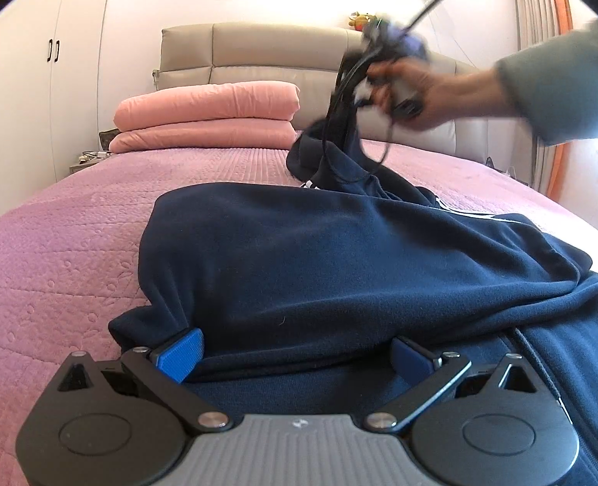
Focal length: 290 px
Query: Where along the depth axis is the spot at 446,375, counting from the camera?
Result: 7.6 cm.
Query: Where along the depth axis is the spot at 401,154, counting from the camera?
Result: 103.4 cm.
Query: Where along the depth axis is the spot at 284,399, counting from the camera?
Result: 11.8 cm.
